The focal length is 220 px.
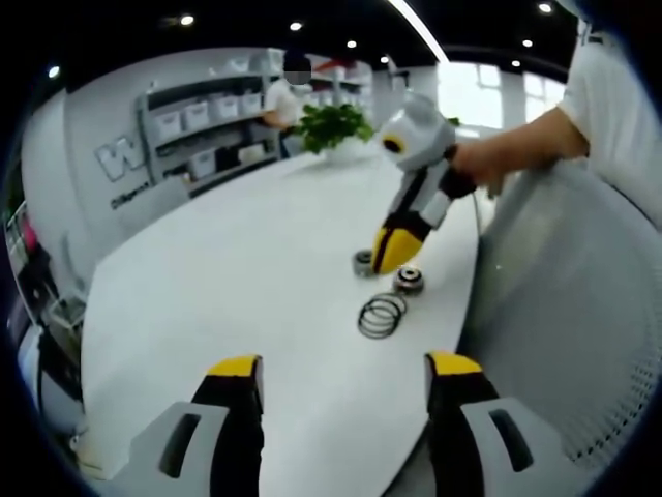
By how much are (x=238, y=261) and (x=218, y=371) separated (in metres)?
0.317

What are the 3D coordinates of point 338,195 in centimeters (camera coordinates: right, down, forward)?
(0.2, -16.0, 58.7)

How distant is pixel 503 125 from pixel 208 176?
5143 millimetres

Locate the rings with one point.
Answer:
(383, 313)

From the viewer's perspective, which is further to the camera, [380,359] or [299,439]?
[380,359]

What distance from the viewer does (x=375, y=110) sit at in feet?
13.992

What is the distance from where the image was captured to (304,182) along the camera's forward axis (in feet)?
2.463

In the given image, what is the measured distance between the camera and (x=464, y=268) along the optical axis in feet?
0.912

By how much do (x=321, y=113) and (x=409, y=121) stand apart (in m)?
0.789

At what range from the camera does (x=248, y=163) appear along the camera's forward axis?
222.7 cm

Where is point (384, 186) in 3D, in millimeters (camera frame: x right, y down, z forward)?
(132, -190, 597)

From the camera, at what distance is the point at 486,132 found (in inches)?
127.21

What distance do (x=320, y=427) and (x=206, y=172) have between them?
2.557 meters

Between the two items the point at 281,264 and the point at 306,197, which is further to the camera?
the point at 306,197

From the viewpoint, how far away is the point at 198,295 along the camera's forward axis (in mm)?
305

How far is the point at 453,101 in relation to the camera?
3366 mm

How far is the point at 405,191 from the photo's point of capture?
243mm

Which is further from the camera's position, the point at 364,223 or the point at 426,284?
the point at 364,223
